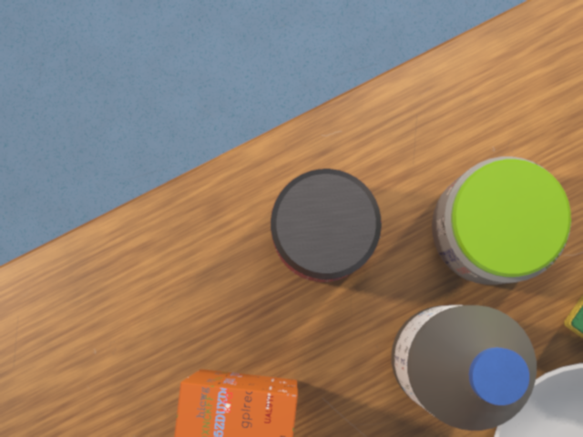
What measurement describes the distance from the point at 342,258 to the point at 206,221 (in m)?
0.149

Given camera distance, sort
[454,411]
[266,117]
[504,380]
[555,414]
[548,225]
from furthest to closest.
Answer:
[266,117] → [555,414] → [548,225] → [454,411] → [504,380]

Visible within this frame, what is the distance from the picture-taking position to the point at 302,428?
1.072m

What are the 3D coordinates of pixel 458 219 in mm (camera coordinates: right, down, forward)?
(110, 1, 964)

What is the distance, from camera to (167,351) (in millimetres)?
1075

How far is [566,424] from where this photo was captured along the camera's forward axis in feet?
3.503

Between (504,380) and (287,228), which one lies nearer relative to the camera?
(504,380)

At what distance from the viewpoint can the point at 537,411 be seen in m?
1.061

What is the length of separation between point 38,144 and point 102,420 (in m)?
0.918

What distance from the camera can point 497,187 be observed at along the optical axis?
965mm

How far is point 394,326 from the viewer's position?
107.6 cm

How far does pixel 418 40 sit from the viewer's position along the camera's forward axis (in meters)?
1.943

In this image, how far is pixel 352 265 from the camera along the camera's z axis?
0.969m

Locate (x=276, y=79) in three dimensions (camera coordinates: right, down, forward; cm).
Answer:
(-2.0, -18.4, 194.0)

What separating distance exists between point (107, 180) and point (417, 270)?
0.921 metres

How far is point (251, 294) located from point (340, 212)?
13.7cm

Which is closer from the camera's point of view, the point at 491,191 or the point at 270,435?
the point at 270,435
